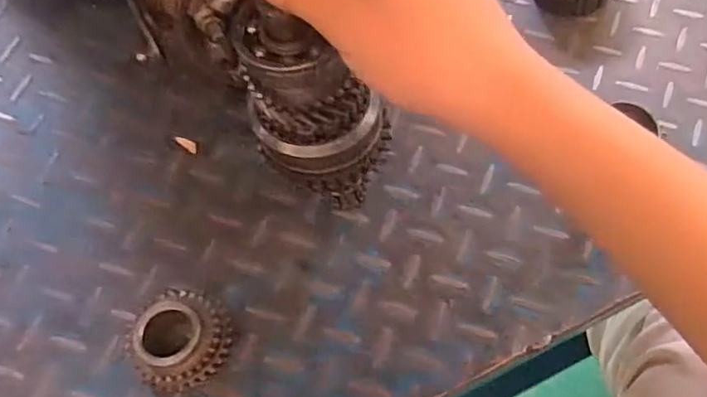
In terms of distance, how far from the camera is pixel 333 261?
1.347 feet

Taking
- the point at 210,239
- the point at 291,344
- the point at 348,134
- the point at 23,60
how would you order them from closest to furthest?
the point at 348,134 → the point at 291,344 → the point at 210,239 → the point at 23,60

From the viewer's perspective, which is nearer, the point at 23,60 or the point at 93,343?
the point at 93,343

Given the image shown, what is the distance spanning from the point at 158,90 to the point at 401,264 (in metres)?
0.231

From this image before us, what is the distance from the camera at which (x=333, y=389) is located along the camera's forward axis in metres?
0.371

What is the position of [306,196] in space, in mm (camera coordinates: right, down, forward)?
(-30, 0, 436)

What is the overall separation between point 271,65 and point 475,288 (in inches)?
7.61

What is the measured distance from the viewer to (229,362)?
0.389m

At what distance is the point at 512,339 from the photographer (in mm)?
359

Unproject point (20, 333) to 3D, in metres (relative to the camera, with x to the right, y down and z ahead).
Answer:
(-0.212, 0.092, 0.428)

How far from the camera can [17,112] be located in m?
0.519

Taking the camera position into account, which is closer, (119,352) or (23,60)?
(119,352)

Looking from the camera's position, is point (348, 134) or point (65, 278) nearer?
point (348, 134)

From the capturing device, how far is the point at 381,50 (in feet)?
0.737

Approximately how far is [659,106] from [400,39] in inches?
11.39

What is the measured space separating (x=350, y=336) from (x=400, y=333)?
3.3 cm

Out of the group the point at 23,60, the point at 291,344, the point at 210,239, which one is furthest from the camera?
the point at 23,60

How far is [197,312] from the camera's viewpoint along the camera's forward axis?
0.382 m

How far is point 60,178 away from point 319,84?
26.6cm

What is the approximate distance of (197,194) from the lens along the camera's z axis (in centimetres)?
45.4

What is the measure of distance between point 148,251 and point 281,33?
0.217 meters

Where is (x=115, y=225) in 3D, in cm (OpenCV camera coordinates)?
(-16.0, 2.2, 45.1)

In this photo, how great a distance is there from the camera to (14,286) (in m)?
0.442
